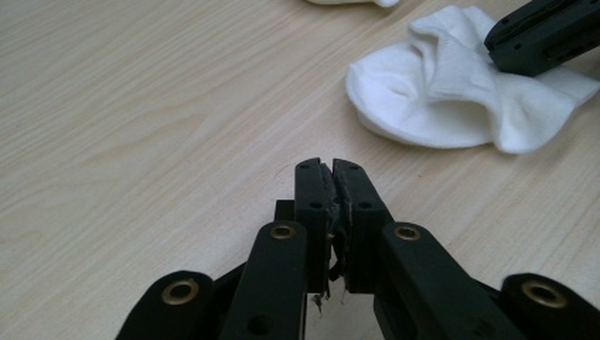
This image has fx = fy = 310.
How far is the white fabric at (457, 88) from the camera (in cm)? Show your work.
Real size ≈ 8.9 cm
Opposite edges: (388, 47), (546, 142)
Apparent size = sqrt((546 - 388)^2 + (142 - 47)^2) = 184 px
Distance = focal length * real size / apparent size = 310 * 8.9 / 184 = 15.0 cm
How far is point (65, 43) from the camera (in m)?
0.226
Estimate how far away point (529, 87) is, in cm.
14.0
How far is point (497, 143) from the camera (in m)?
0.137
